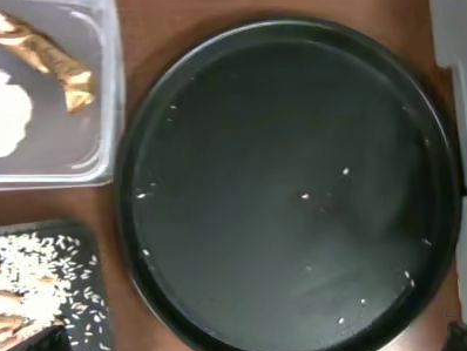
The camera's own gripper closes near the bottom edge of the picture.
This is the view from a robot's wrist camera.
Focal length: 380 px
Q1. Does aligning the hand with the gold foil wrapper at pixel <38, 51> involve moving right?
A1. no

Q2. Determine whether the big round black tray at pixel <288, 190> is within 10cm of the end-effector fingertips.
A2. no

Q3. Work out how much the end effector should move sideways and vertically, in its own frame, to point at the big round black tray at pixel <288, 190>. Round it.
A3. right by 3cm, then down by 9cm

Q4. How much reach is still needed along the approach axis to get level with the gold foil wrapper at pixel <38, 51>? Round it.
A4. 28cm

